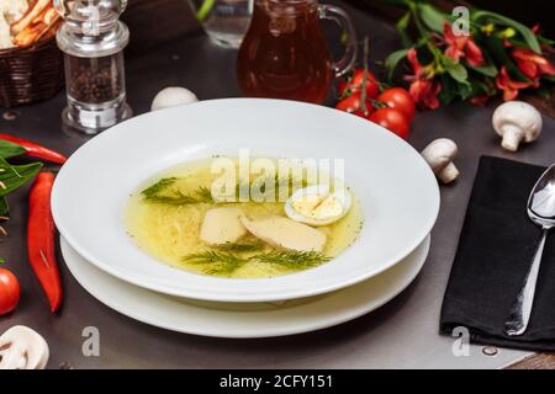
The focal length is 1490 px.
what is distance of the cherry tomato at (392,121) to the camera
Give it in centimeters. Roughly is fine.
124
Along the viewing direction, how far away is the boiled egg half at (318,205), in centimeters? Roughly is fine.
112
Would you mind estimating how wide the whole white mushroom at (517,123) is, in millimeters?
40
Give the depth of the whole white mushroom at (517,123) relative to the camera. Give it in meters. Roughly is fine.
1.24
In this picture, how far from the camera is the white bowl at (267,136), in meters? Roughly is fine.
1.20
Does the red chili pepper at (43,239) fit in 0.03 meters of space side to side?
Yes
